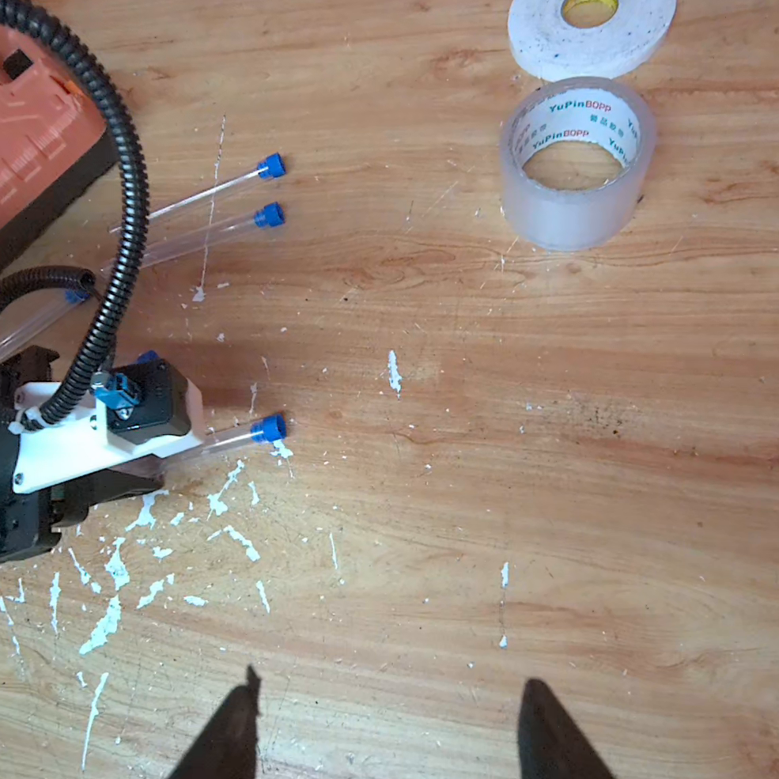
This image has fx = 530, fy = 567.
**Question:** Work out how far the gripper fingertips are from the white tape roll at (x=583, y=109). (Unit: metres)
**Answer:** About 0.380 metres.

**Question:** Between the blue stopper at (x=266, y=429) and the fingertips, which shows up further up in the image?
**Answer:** The blue stopper at (x=266, y=429).

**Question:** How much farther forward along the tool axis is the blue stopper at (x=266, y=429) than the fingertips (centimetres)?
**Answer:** About 24.9 centimetres.

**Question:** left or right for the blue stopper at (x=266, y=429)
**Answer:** Left.

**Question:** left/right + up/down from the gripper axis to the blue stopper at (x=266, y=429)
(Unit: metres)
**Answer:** Left: 0.085 metres; down: 0.082 metres.

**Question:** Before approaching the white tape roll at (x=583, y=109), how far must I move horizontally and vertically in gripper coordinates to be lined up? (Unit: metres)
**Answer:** Right: 0.127 metres; up: 0.096 metres.

